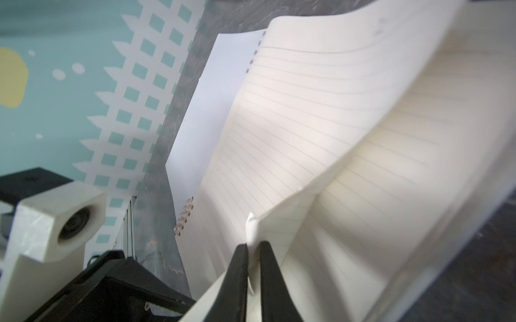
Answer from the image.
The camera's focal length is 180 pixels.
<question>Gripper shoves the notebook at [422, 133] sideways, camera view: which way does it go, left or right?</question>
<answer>right</answer>
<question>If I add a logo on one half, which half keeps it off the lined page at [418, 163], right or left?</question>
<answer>left</answer>
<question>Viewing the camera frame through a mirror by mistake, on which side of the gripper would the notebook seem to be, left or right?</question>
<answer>left</answer>
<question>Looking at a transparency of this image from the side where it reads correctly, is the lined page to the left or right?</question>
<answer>right</answer>
